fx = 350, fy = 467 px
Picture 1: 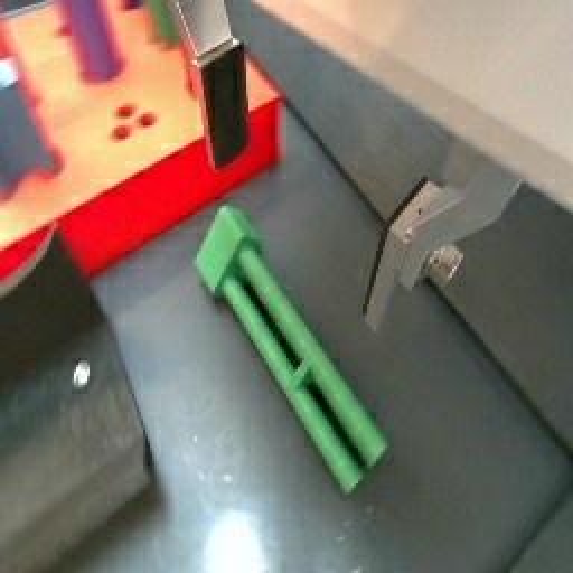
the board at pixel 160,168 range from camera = 24.7 cm.
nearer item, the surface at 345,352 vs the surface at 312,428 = The surface at 312,428.
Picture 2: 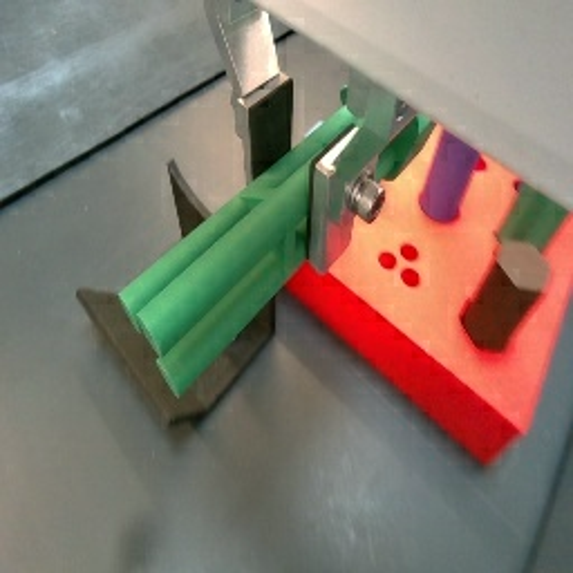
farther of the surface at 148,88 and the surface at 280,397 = The surface at 148,88.
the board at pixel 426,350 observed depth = 23.8 cm.
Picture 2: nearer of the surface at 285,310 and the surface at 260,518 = The surface at 260,518.
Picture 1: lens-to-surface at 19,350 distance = 20.6 cm.
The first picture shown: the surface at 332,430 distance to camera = 19.5 cm.
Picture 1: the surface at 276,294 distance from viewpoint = 21.5 cm.
